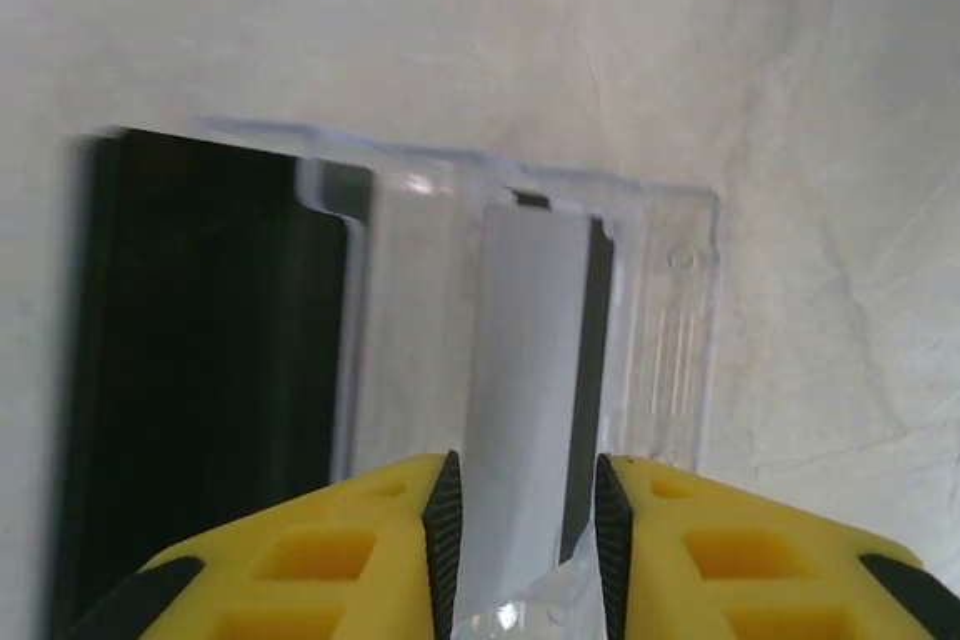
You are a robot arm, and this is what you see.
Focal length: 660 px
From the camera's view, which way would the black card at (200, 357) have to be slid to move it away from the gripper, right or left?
left
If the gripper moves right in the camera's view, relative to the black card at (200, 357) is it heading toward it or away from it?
away from it
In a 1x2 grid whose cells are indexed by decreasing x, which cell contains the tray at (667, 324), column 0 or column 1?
column 0
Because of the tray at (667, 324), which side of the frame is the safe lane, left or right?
left
